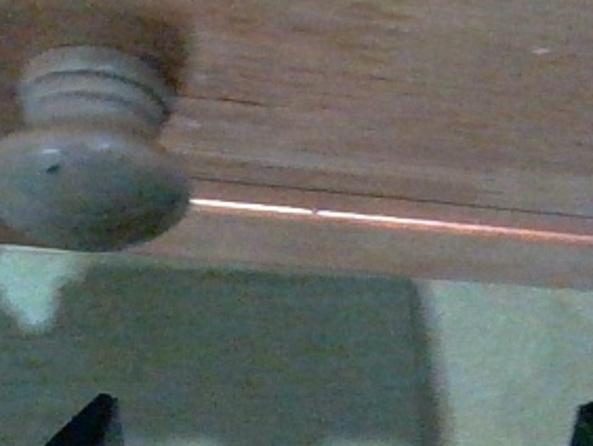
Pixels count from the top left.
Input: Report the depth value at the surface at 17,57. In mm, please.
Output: Looks like 94 mm.
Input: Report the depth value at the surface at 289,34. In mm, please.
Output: Looks like 92 mm.
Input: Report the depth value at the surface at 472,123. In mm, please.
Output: Looks like 114 mm.
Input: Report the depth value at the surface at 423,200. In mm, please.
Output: Looks like 146 mm.
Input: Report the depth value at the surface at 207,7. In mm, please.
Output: Looks like 87 mm.
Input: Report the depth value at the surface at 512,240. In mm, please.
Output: Looks like 166 mm.
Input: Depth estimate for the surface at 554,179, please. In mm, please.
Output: Looks like 136 mm.
